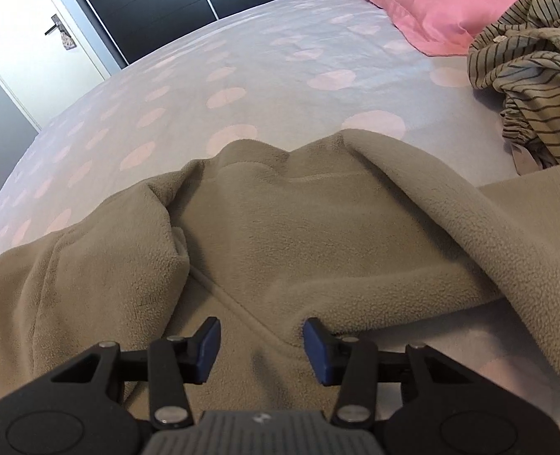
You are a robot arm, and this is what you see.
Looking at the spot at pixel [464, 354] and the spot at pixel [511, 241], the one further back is the spot at pixel [464, 354].
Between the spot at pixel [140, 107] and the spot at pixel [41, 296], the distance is 56 centimeters.
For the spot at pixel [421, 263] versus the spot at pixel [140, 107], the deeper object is the spot at pixel [140, 107].
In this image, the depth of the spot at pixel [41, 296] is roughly 21 centimeters.
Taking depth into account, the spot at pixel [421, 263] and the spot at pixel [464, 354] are 7 centimeters apart.
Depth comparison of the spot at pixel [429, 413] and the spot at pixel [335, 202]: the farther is the spot at pixel [335, 202].
